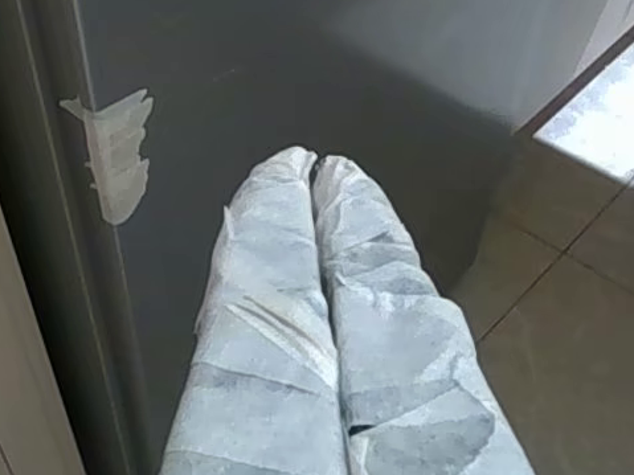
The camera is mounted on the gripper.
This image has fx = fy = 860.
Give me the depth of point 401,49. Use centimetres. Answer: about 77.5 centimetres
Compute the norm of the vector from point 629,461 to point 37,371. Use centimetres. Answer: about 80.4 centimetres
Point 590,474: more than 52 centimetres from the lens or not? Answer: yes
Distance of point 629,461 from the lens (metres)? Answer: about 1.193 metres
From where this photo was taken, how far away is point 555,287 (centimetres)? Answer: about 138.7 centimetres
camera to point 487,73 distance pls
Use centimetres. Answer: about 97.7 centimetres
